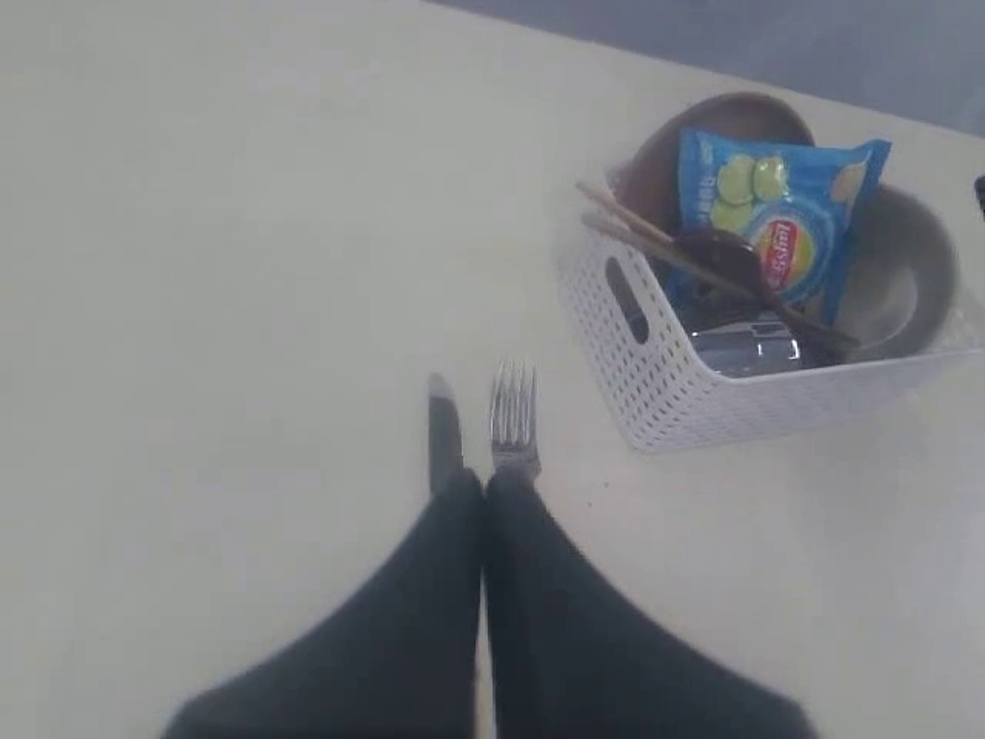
Am I right that the fork is wider than 1 cm?
Yes
Tell me the distance between the camera and the white basket.
37.3 cm
Guess how far the fork is from the lens.
43.0 cm
